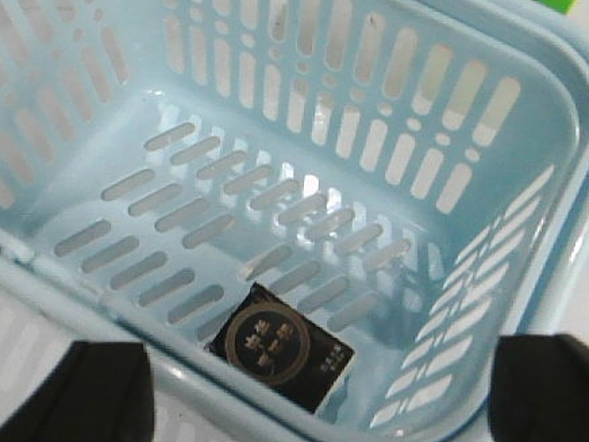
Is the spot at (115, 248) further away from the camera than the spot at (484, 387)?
Yes
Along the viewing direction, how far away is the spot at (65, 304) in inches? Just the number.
9.1
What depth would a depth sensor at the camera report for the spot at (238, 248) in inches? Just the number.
17.2
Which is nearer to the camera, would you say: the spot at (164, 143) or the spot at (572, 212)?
spot at (572, 212)
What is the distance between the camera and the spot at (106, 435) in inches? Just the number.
3.4
